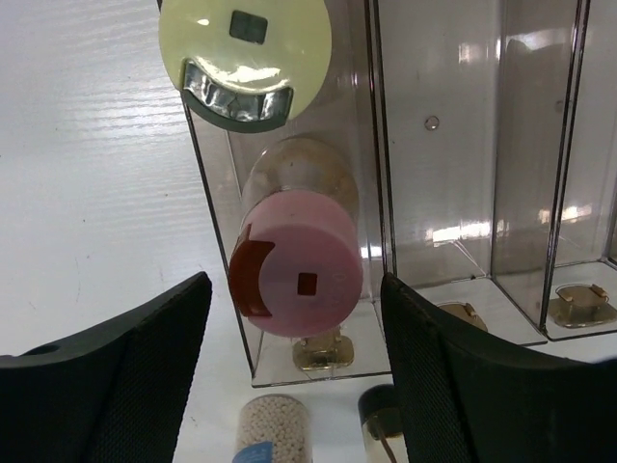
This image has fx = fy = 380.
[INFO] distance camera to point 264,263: 127 mm
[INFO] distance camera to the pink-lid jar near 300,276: 129 mm
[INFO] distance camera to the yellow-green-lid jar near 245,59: 103 mm
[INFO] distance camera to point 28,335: 268 mm
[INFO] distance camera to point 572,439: 44 mm
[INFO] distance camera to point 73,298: 257 mm
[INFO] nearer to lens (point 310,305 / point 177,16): point 177,16
